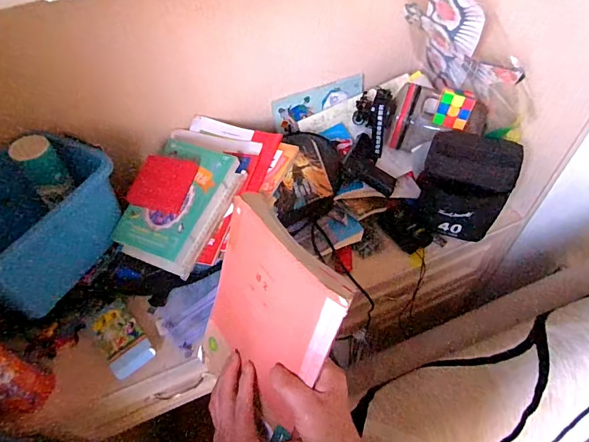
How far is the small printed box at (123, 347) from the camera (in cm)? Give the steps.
Opposite edges: (101, 312), (138, 369)
Physical span ≈ 11.5 cm
Apparent span = √((138 - 101)² + (369 - 312)²) = 68 px
Focal length ≈ 390 px
Distance = focal length × physical span / apparent span = 390 × 11.5 / 68 = 66.0 cm
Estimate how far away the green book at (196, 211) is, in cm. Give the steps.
Opposite edges: (213, 150), (145, 262)
Physical span ≈ 22.9 cm
Apparent span = √((213 - 145)² + (262 - 150)²) = 131 px
Distance = focal length × physical span / apparent span = 390 × 22.9 / 131 = 68.2 cm
